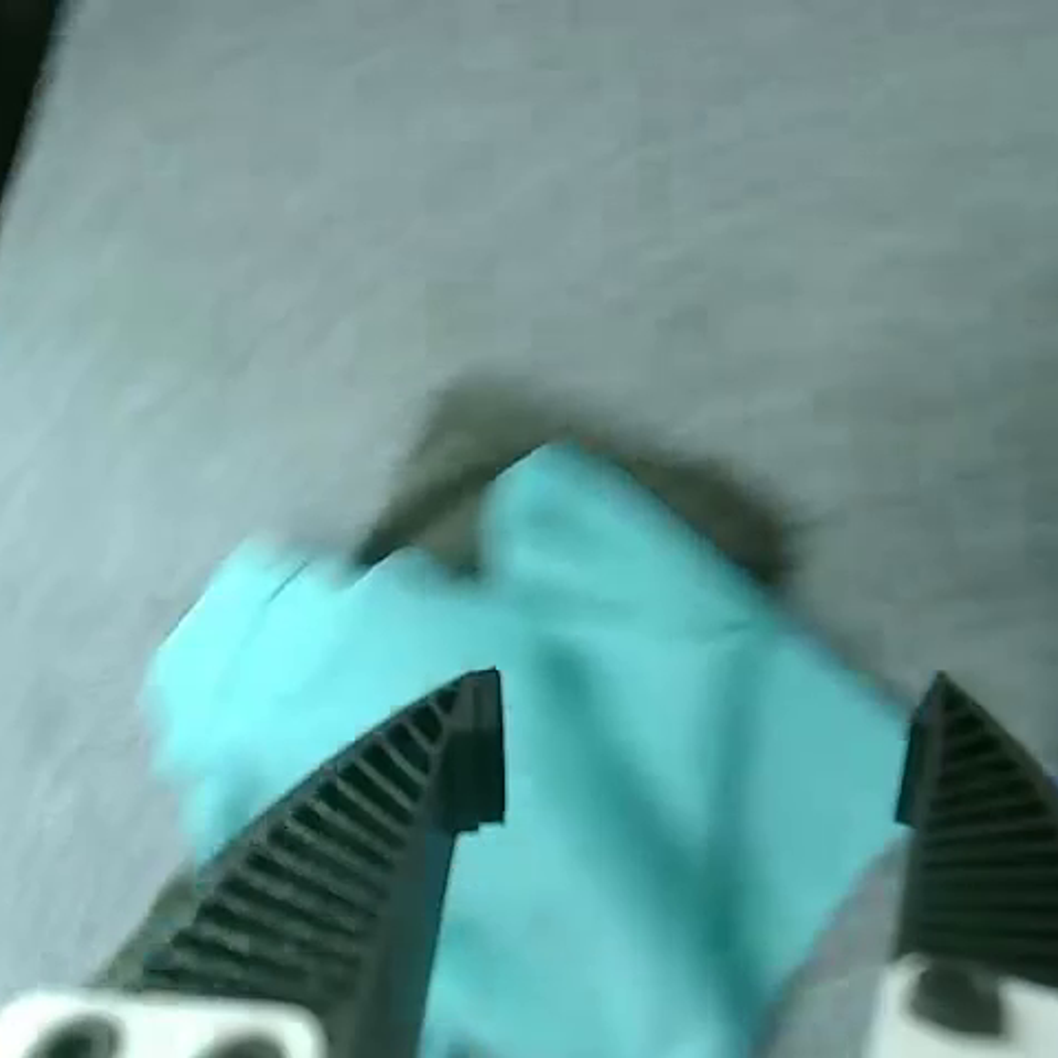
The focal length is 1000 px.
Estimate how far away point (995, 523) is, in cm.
29.8
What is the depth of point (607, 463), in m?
0.322
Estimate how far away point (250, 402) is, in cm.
35.8
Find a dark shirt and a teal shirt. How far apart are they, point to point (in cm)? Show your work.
Dark shirt: pixel (503, 430), depth: about 33.1 cm
Teal shirt: pixel (633, 706), depth: about 30.1 cm
Difference across the image: about 9.5 cm
Depth difference = 33.1 - 30.1 = 3.0 cm
Total distance = sqrt(difference across the image^2 + depth difference^2) = sqrt(9.5^2 + 3.0^2) = 10.0 cm
